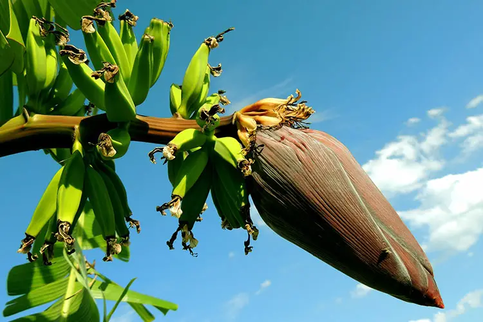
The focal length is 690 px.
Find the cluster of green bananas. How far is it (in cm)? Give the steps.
Position in the image: (205, 176)
Edges: (198, 111), (245, 254)
Apparent span = √((245 - 198)² + (254 - 111)²) = 151 px
Physical span ≈ 15.0 cm
Distance from the camera = focal length · physical span / apparent span = 690 · 15.0 / 151 = 68.5 cm
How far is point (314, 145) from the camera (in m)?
0.668
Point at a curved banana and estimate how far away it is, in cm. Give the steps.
Position in the image: (69, 195)
Edges: (68, 252), (77, 132)
Apparent span = √((77 - 68)² + (252 - 132)²) = 120 px
Physical span ≈ 11.2 cm
Distance from the camera = focal length · physical span / apparent span = 690 · 11.2 / 120 = 64.4 cm
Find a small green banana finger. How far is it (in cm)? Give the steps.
Position in the image: (102, 210)
Edges: (89, 165), (111, 260)
Apparent span = √((111 - 89)² + (260 - 165)²) = 98 px
Physical span ≈ 9.5 cm
Distance from the camera = focal length · physical span / apparent span = 690 · 9.5 / 98 = 66.9 cm
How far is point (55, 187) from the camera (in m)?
0.664
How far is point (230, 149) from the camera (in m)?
0.673
